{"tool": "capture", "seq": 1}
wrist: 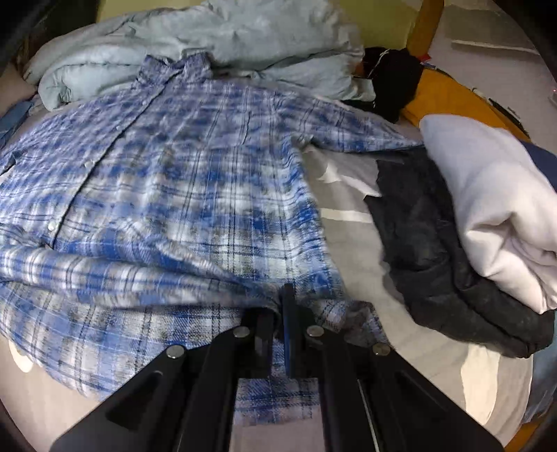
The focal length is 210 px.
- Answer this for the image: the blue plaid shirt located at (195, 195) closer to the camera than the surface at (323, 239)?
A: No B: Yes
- A
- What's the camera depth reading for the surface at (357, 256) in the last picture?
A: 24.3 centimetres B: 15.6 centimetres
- B
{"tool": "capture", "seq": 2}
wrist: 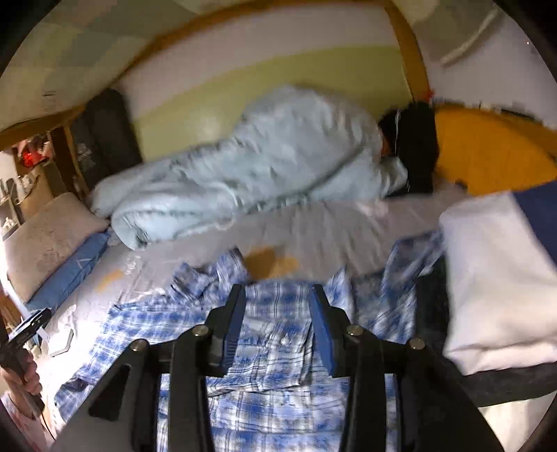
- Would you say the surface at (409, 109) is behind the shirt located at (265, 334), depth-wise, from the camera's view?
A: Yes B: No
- A
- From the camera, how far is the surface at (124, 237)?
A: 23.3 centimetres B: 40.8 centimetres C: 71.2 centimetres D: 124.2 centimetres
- C
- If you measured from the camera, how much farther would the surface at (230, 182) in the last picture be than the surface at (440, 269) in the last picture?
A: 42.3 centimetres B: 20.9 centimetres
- A
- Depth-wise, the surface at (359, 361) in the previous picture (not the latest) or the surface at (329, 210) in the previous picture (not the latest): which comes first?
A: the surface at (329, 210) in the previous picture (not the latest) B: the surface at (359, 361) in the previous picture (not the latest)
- B
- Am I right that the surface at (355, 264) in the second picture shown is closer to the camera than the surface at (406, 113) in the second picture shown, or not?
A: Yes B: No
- A
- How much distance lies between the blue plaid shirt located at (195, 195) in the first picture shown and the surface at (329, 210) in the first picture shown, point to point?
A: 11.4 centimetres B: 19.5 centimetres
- A
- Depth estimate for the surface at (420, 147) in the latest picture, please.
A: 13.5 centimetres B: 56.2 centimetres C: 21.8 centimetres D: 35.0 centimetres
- B
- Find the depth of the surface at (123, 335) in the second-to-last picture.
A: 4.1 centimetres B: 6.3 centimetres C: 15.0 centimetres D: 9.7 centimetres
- D
